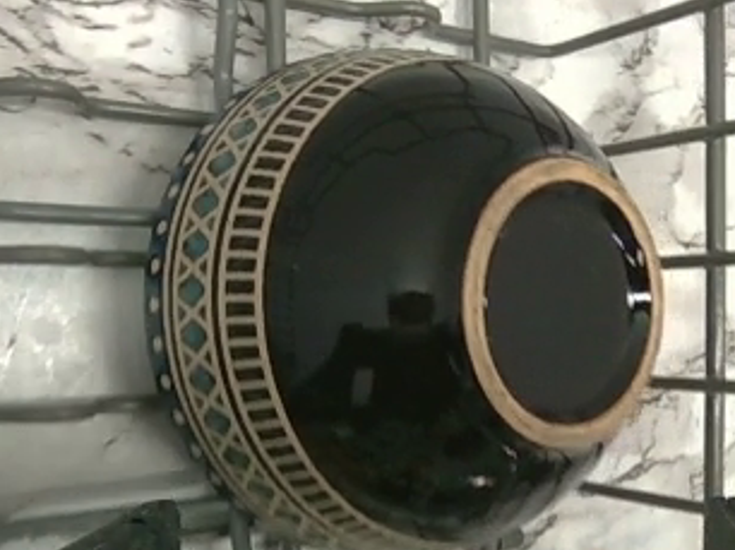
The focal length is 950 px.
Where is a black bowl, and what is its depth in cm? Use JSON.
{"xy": [407, 303], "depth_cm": 15.8}
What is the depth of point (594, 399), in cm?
18.1
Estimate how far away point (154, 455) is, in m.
0.197
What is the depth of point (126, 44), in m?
0.188
